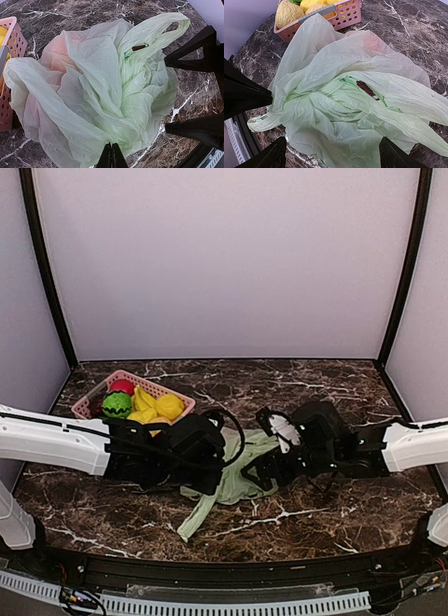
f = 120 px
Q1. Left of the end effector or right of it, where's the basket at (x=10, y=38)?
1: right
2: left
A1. 2: left

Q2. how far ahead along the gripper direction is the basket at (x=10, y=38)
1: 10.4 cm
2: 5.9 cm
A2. 1: 10.4 cm

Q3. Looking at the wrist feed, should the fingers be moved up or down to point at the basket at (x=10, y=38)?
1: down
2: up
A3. 2: up

